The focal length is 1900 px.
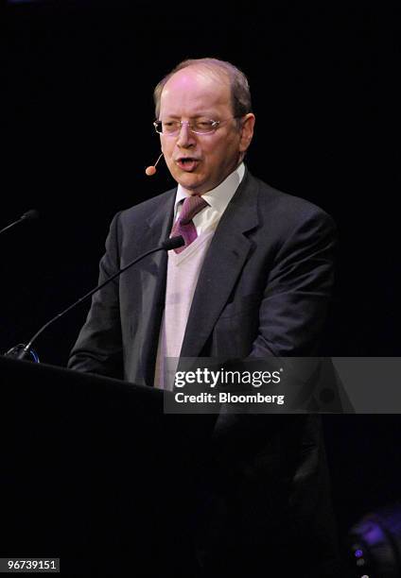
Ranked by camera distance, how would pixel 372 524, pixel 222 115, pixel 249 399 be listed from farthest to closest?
pixel 222 115 > pixel 249 399 > pixel 372 524

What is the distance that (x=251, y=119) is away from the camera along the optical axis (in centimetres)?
537

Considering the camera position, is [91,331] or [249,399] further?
[91,331]

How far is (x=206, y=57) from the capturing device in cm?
689

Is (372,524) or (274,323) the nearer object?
(372,524)

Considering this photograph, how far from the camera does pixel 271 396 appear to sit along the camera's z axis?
4.33m

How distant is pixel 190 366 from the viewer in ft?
14.9

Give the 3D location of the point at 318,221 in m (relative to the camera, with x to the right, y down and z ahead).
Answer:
(0.31, -0.18, 4.95)

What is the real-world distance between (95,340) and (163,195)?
1.90 feet

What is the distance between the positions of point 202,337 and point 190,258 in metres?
0.42

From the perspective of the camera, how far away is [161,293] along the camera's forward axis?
16.4 feet

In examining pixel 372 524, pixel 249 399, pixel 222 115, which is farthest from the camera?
pixel 222 115

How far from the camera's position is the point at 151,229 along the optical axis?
5.34 m

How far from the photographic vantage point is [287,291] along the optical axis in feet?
15.4

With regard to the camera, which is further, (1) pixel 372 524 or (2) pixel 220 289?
(2) pixel 220 289

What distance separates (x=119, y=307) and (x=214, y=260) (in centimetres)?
45

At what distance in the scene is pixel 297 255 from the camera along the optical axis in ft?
15.8

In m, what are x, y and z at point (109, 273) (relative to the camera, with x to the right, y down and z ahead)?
(-0.26, -0.04, 5.48)

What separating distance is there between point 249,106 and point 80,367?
0.89 meters

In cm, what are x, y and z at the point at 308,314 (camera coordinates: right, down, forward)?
(26, 6, 461)

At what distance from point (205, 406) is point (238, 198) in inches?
47.3

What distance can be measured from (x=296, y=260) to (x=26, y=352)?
798 mm

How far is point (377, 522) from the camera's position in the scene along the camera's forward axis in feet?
11.3
